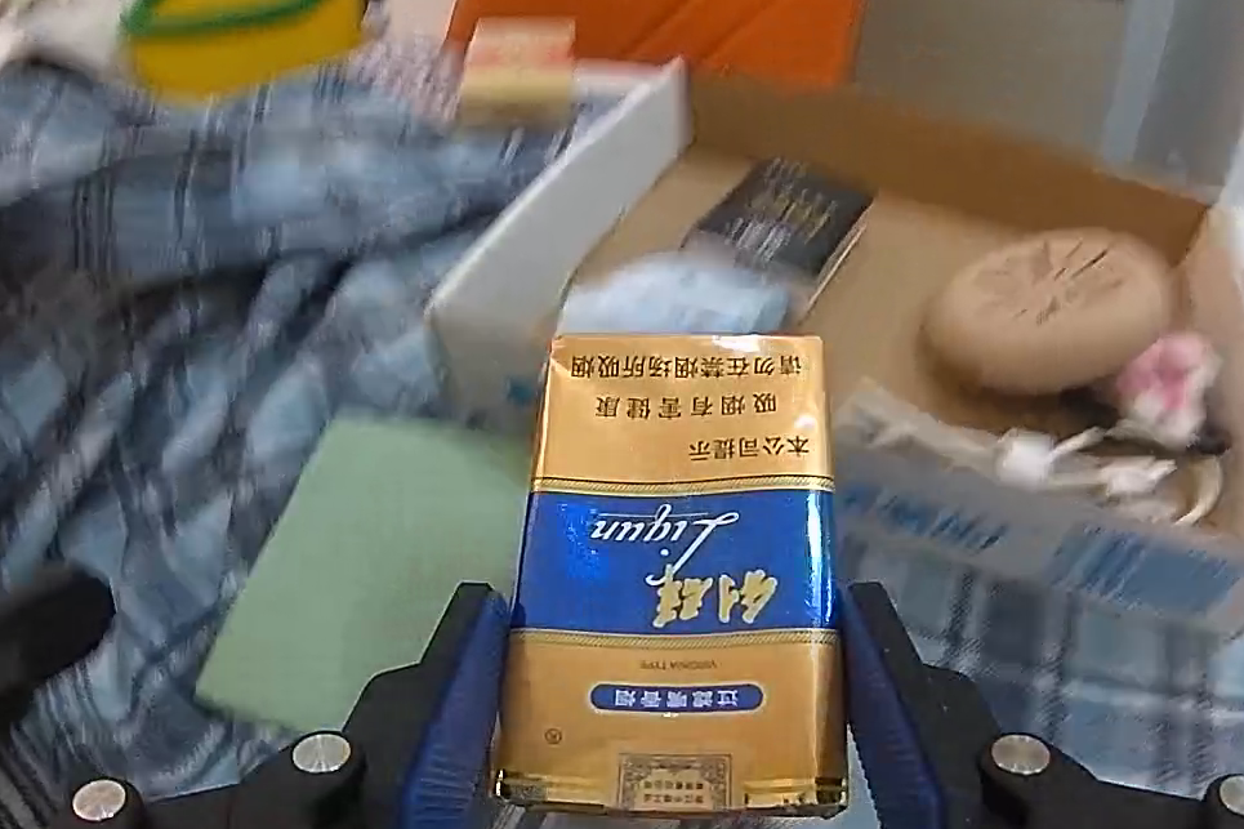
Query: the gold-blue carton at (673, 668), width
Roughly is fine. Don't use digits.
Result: fifty millimetres
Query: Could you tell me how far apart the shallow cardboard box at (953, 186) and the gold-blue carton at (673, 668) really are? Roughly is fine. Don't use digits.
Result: two hundred fifty-eight millimetres
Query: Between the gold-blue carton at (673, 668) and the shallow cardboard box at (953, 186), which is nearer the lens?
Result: the gold-blue carton
